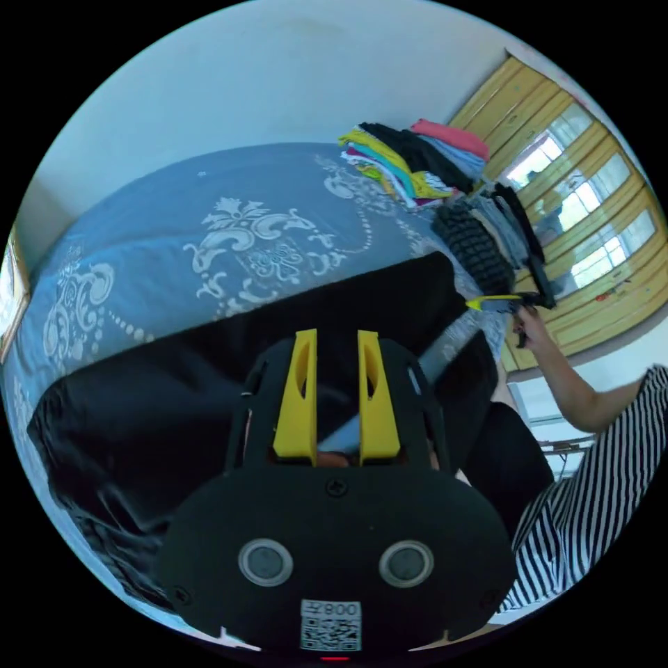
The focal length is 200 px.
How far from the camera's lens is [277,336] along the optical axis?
275mm

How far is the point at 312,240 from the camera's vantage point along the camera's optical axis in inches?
15.27

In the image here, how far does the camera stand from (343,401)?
10.69 inches

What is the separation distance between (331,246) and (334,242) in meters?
0.017

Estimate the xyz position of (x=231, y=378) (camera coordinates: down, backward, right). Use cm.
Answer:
(5.1, -23.2, -14.2)

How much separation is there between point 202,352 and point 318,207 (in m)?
0.433

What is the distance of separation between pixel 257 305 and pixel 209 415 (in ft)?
0.596

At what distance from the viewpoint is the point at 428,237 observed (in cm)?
57.4

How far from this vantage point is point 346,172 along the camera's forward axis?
556mm

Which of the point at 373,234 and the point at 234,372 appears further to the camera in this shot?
the point at 373,234

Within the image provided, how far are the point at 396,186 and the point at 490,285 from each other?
0.490 m

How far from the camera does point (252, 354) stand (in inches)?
10.01

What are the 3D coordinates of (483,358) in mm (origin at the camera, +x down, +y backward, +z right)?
(49, -447, 393)

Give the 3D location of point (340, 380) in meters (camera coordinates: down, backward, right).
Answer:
(0.060, -0.281, 0.002)

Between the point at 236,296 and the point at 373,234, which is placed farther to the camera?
the point at 373,234

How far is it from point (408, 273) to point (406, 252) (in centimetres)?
10.8

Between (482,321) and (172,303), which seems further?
(482,321)

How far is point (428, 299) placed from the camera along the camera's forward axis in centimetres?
42.6

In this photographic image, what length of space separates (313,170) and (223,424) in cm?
73.6

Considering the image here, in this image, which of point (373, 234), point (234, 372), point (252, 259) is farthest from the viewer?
point (373, 234)

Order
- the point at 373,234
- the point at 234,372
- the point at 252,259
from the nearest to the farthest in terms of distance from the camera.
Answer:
the point at 234,372 < the point at 252,259 < the point at 373,234

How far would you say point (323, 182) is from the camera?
0.489 m

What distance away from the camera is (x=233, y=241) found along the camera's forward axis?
32.2 centimetres
